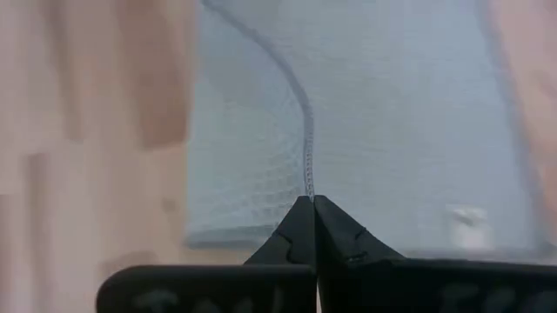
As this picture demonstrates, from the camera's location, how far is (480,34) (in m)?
0.275

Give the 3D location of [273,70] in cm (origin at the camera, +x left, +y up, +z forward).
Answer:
(0.5, 7.9, 25.5)

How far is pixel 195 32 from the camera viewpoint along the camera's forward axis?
266mm

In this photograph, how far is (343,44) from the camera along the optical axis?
26.6cm

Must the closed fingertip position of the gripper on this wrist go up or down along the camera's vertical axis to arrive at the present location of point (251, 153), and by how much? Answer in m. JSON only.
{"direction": "up", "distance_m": 0.022}

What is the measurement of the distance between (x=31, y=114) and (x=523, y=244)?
407 mm

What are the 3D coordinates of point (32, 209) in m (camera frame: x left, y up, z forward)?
(0.186, -0.038, 0.210)

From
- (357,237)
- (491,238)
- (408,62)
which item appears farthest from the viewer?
(408,62)

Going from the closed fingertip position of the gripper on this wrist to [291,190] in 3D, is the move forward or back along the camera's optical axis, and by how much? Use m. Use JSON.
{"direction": "forward", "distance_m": 0.112}

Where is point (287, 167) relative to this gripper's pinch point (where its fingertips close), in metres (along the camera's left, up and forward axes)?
(0.004, 0.011, 0.118)

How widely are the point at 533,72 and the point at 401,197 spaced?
0.608 ft

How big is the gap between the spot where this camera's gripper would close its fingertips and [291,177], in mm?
115

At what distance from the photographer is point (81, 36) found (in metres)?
0.260

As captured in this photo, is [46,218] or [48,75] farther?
[48,75]

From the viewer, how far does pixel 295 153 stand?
231 mm

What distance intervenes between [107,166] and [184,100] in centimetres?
8.1

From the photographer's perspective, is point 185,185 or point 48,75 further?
point 48,75

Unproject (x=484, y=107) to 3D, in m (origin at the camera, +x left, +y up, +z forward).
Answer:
(-0.182, 0.045, 0.250)

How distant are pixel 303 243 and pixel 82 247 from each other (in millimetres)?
204

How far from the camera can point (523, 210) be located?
0.727 feet

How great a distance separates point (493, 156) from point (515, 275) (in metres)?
0.251

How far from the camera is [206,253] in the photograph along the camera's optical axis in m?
0.205

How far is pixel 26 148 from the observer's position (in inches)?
8.87

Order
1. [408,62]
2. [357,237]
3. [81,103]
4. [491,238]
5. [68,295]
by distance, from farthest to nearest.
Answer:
[408,62], [81,103], [491,238], [68,295], [357,237]

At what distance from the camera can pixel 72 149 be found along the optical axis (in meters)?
0.226

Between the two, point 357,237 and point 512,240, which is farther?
point 512,240

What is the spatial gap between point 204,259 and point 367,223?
0.407 ft
